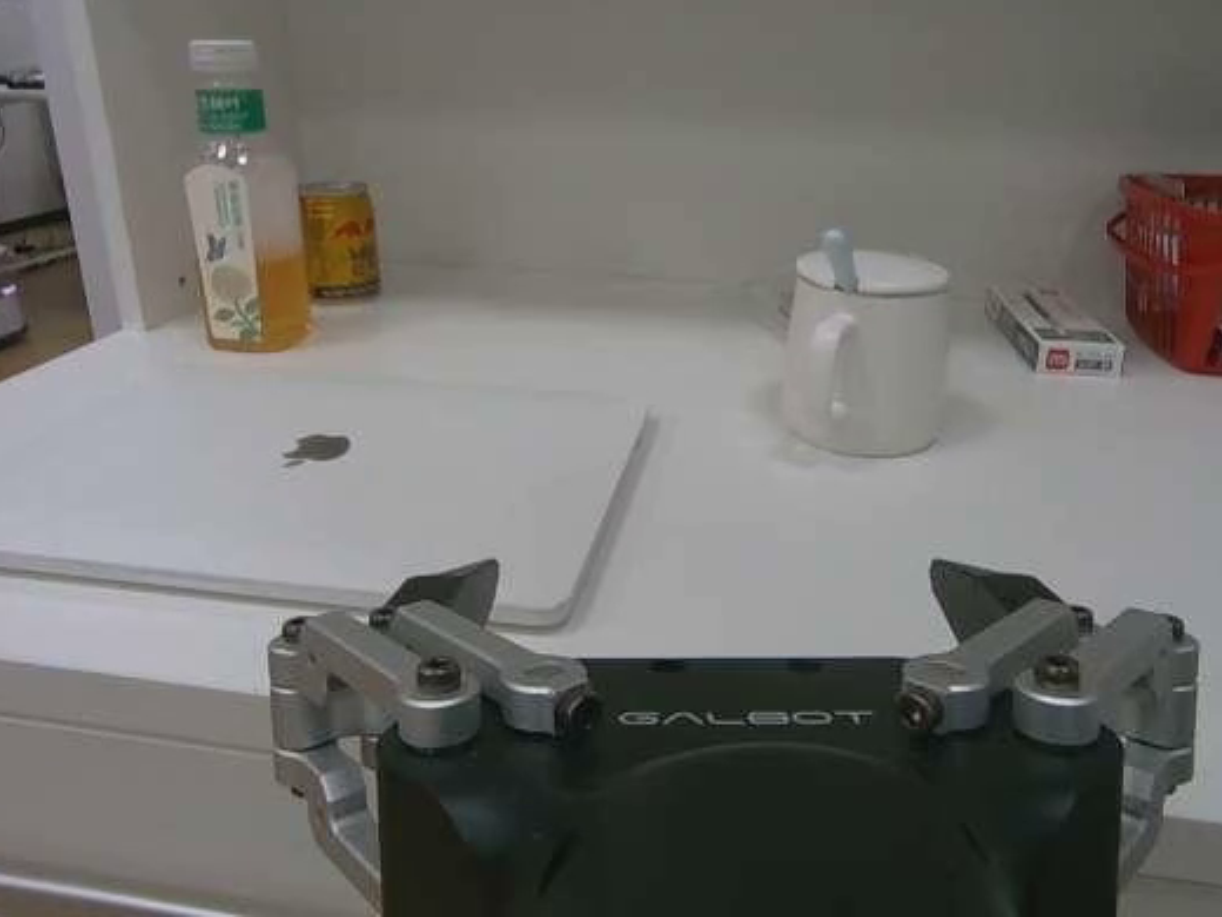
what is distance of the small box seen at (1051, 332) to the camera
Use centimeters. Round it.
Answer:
64 centimeters
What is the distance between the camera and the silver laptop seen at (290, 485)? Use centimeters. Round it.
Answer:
43 centimeters
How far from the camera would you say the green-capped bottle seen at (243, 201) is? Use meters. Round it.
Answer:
0.59 meters
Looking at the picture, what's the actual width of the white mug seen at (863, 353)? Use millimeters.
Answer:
86 millimeters
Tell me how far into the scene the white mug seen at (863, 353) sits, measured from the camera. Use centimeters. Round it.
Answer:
48 centimeters
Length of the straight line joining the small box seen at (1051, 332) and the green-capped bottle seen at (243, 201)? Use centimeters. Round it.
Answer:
55 centimeters
